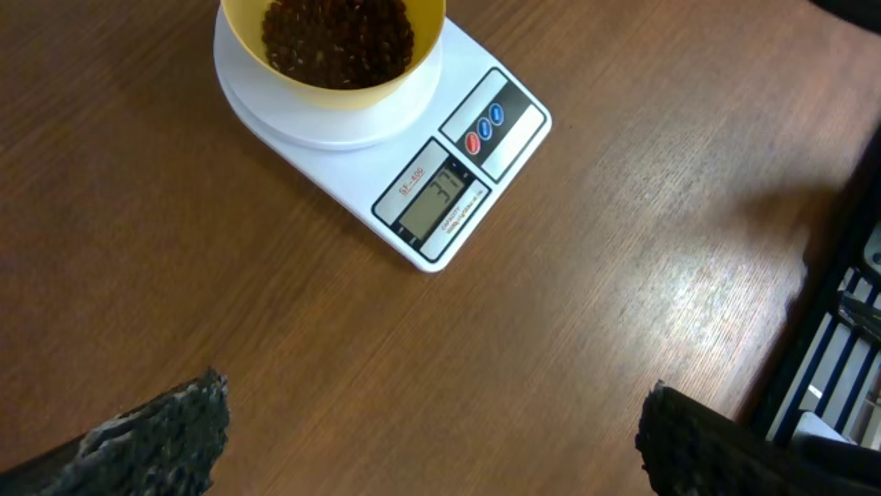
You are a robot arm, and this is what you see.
**wrist camera vertical offset from the tool axis to the bowl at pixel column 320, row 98
Use cm. Answer in a sentence.**
You need 3.8 centimetres up.

**If the gripper moves 30 centimetres in the direction it points, is it still short of the bowl, or not? Return a boolean.**
False

**How far laterally do the gripper fingers have to travel to be aligned with the bowl, in cm? Tell me briefly.**
Probably 6.6 centimetres left.

**So if I just push forward from here, do I pass within 4 centimetres of the scale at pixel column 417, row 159? Return a boolean.**
True

